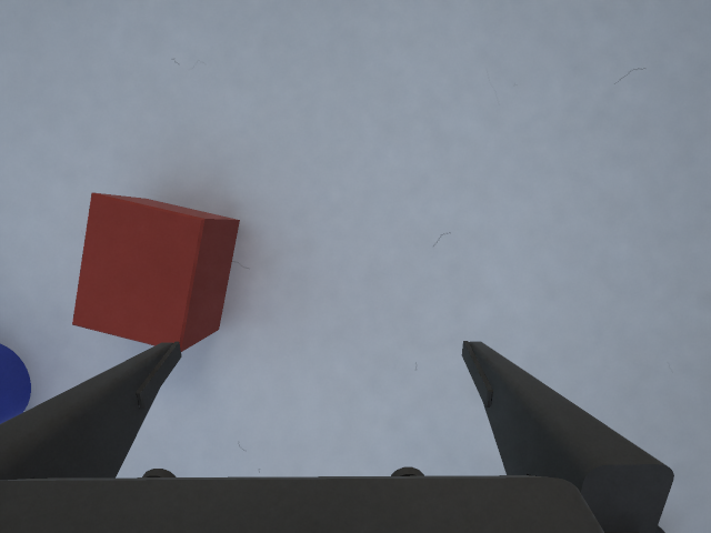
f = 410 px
Along the viewing direction, how far away is the block seen at <153, 270>?
14.3 cm.
How far do you reckon pixel <341, 170> is from the block seen at <153, 270>?
8.0 cm.
Please tell me the depth of pixel <376, 156> as seen from the camera.
16.6 cm.
camera to pixel <341, 170> distance pls
16.8 cm.
